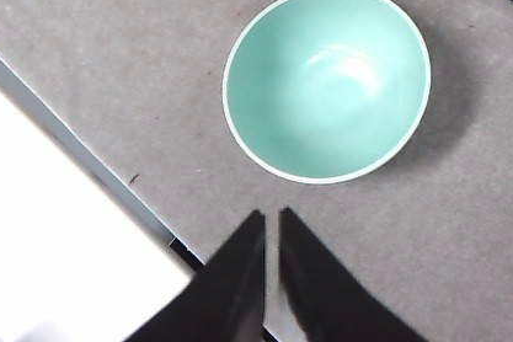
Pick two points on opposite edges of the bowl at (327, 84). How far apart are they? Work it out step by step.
True span ≈ 11.5 cm
Opposite edges: (223, 84), (429, 84)
Span in pixels = 429 - 223 = 206 px
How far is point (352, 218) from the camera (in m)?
0.342
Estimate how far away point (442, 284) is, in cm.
31.4
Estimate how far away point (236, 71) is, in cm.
32.9
